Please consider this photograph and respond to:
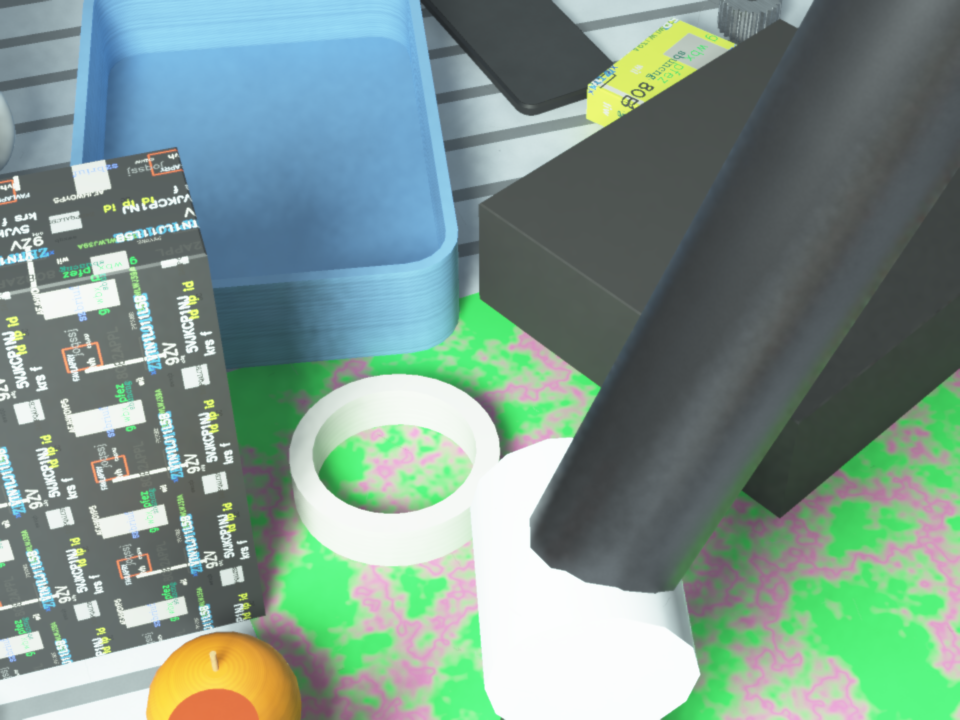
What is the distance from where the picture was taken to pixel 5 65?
1.029m

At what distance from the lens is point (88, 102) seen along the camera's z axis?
3.014 ft

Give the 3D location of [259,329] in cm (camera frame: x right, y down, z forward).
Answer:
(-10.9, -1.5, 83.0)

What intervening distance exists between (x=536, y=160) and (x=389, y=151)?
8.5 centimetres

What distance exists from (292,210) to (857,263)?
55.5 centimetres

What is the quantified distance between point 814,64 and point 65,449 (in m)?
0.353

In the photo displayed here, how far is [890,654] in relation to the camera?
0.726 m

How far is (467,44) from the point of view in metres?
1.030

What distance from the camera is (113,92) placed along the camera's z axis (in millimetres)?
1004

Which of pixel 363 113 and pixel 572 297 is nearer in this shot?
pixel 572 297

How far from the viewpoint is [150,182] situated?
2.014 ft

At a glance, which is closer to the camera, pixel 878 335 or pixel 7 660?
pixel 7 660

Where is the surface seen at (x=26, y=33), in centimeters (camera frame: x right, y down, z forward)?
(-28.5, -20.5, 105.3)

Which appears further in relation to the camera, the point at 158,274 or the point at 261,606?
the point at 261,606

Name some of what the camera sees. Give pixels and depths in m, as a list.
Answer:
- bin (289, 163): 0.956 m

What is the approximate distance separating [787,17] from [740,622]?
471 millimetres

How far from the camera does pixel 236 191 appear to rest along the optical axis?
939 mm

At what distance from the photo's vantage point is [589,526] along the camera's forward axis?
491mm
